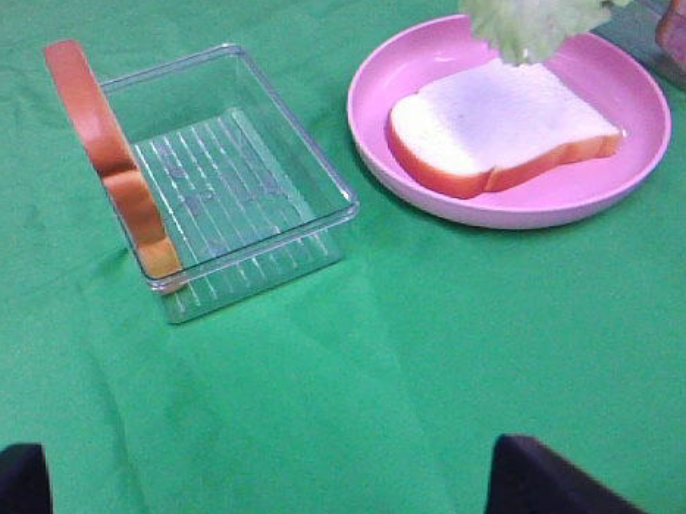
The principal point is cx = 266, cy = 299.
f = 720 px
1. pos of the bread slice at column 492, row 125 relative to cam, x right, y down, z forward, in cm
(15.3, -11.8, 49.1)
